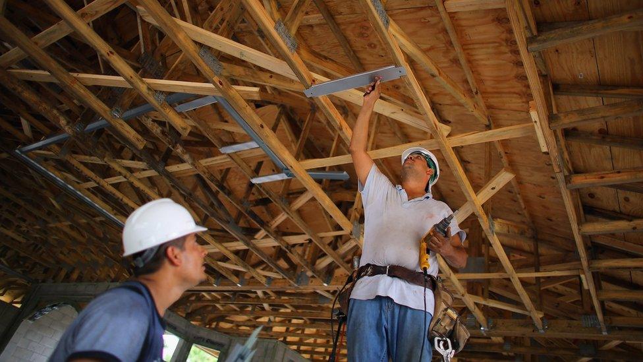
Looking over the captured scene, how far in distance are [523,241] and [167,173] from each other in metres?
4.81

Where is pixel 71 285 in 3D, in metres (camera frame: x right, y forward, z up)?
(-5.30, 9.52, -2.21)

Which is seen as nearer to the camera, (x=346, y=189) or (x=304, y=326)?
(x=346, y=189)

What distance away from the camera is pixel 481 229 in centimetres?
643

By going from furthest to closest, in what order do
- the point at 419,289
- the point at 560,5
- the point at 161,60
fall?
the point at 161,60, the point at 560,5, the point at 419,289

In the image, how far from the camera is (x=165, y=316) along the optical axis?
851 cm

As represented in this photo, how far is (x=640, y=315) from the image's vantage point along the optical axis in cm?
621

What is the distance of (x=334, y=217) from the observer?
4.77 m

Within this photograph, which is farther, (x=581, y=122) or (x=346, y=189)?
(x=346, y=189)

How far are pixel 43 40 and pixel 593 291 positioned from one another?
631 cm

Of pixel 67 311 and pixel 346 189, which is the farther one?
pixel 67 311

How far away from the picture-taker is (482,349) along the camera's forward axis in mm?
8359

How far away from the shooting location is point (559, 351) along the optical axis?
7.89m

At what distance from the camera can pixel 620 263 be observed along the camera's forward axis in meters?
4.79

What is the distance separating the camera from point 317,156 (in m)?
6.66

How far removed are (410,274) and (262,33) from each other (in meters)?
2.85

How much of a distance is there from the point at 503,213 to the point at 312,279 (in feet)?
9.57

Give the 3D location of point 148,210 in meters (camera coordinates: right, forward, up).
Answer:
(-0.65, 1.68, -0.11)

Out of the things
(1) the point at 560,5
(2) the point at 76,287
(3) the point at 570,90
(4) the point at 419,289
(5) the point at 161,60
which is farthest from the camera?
(2) the point at 76,287

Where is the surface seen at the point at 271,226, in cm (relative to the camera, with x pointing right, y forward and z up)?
(-67, 599, -61)

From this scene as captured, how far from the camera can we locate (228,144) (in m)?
4.51

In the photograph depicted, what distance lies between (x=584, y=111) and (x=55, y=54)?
5045mm

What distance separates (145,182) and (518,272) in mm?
5048
